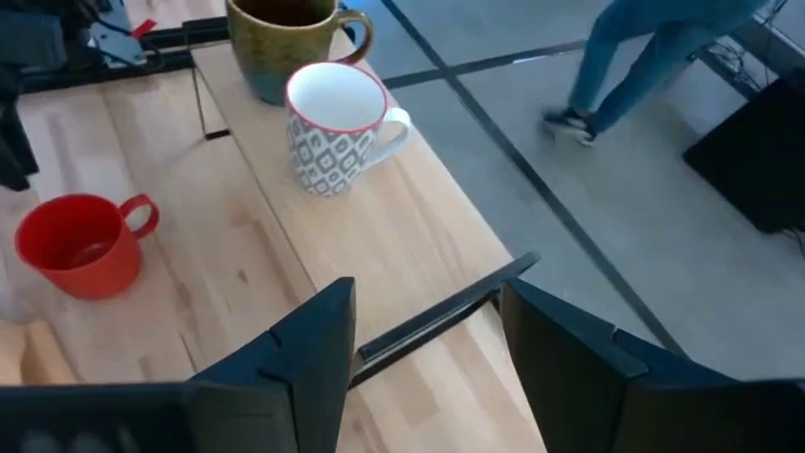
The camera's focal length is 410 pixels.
> Would cropping away the right half of this picture keep the handle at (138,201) in view?
A: no
B: yes
B
> If you kept only the pixel columns with index below width / 2, would the handle still be visible?
A: no
B: yes
B
> If you flipped this picture across its vertical axis, on which side of the white red-rimmed ceramic mug at (336,102) would the red mug at (77,239) be: right or left?
A: right
B: left
A
> If the red mug at (77,239) gets towed away from the middle of the image, which side goes first, right or left?
A: left
B: right
A
